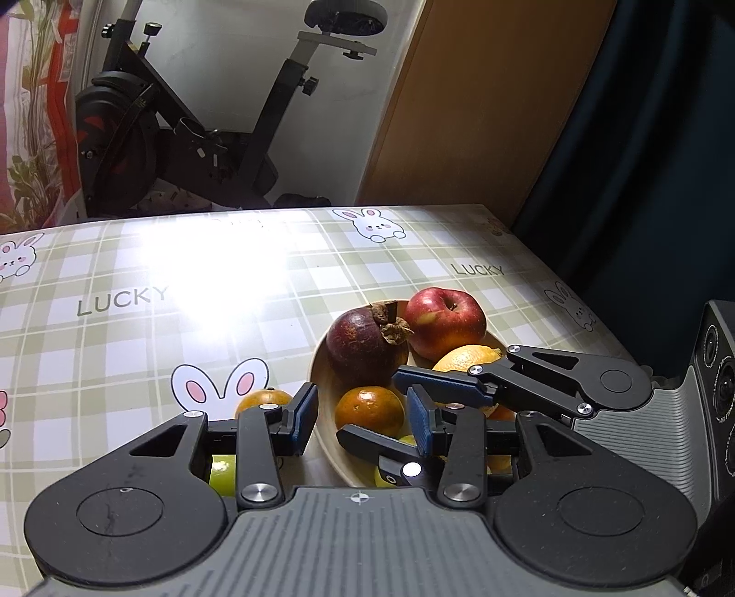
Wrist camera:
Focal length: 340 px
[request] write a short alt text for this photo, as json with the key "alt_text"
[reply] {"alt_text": "two black robot grippers over a bunny-print checked tablecloth with a bowl of fruit, and an exercise bike in the background"}
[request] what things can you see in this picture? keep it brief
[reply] robot grippers, bowl, mangosteen-like purple fruit, apple, orange citrus, green fruit, checked tablecloth, exercise bike, dark curtain
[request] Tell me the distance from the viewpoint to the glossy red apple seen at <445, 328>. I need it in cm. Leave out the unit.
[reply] 25.2
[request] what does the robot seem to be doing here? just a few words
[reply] sorting or picking up fruit
